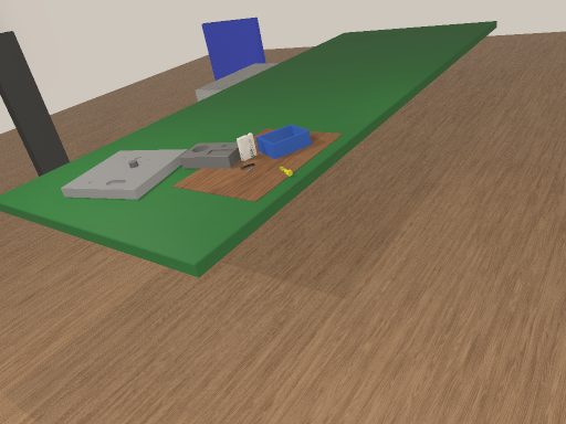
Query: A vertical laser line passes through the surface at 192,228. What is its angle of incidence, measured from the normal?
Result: 0°
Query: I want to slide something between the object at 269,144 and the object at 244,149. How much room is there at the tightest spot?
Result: 1.6 cm
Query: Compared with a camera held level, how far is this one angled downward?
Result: 28°
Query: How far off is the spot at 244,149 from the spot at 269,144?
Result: 6.1 cm
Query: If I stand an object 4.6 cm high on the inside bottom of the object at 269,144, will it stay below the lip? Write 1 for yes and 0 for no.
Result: 0
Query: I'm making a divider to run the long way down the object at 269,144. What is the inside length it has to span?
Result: 8.9 cm
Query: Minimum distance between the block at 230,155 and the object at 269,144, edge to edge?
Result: 3.0 cm
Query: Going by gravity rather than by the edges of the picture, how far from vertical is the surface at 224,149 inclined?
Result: 89°
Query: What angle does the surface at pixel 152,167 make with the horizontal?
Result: 1°
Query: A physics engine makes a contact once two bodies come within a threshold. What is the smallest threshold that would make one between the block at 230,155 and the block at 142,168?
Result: 2.2 cm
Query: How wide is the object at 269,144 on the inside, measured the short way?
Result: 6.8 cm
